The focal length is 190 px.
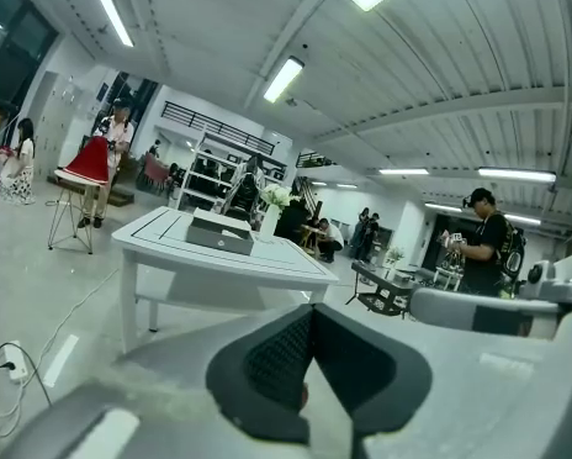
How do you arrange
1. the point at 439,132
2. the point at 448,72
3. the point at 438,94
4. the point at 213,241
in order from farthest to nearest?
the point at 439,132
the point at 438,94
the point at 448,72
the point at 213,241

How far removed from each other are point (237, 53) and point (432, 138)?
133.61 inches

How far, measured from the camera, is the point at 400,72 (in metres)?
1.440

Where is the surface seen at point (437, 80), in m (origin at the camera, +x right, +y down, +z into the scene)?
(1.653, -1.623, 1.273)

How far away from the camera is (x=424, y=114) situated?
1.752m

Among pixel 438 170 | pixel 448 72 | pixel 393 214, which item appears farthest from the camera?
pixel 393 214

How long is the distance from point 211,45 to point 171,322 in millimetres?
3403

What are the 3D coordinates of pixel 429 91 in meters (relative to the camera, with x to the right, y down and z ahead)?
(1.721, -1.642, 1.494)

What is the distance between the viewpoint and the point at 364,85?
6.297 feet

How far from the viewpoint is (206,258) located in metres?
0.567

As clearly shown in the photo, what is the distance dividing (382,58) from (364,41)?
29.6 centimetres

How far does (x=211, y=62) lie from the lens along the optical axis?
7.624 feet

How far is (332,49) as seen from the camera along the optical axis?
4.981ft

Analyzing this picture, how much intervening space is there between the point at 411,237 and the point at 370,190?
6.077 ft

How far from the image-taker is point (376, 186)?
16.125ft

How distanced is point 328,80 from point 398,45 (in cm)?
115.6

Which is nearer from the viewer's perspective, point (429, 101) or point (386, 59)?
point (386, 59)

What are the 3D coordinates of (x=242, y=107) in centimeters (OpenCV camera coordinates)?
(-104.1, -269.9, 363.7)

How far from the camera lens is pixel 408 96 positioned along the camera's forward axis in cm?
175.0

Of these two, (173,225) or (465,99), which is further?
(465,99)

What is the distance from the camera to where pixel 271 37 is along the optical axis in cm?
157.0

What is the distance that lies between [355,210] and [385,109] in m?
3.241

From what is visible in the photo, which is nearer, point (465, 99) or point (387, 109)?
point (465, 99)
